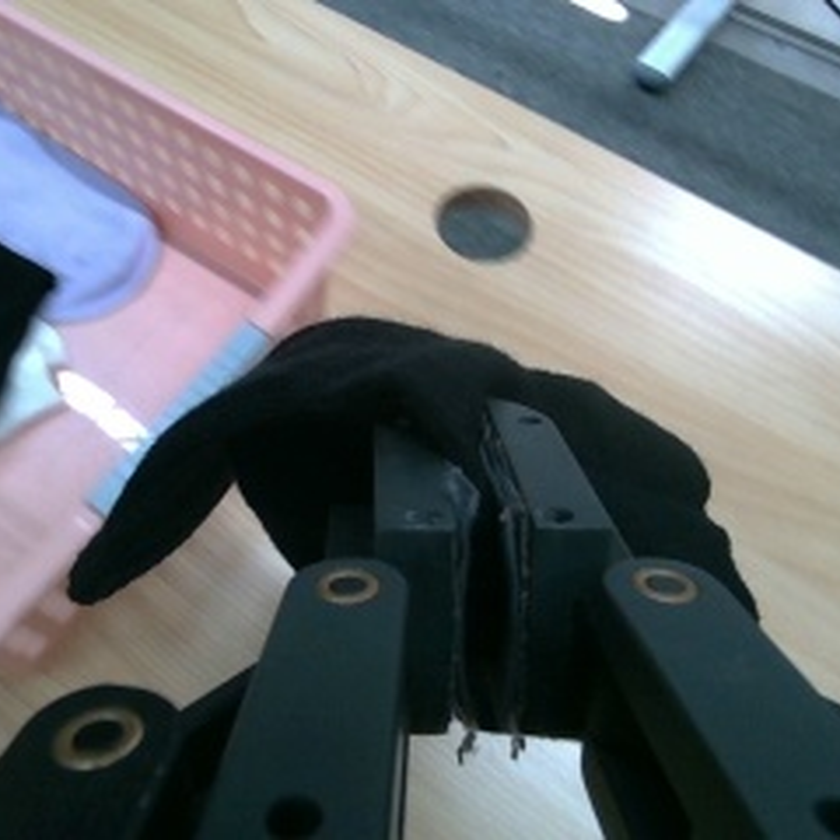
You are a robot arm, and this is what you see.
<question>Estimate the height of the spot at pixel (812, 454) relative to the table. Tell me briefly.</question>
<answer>It's 0.0 cm up.</answer>
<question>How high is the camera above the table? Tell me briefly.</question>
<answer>It's 30.5 cm up.</answer>
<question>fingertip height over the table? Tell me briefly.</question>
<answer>The drop is 20.1 cm.</answer>
